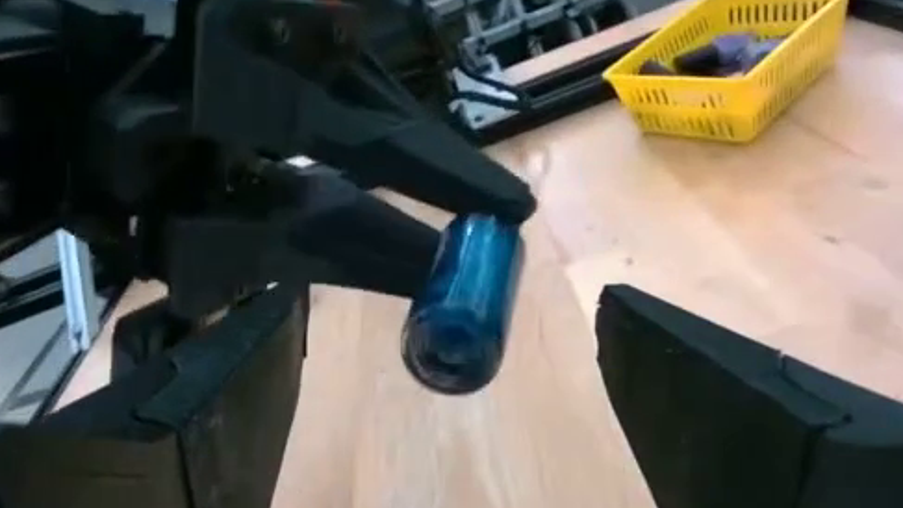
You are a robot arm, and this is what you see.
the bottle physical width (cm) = 1.7
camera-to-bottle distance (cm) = 10.3
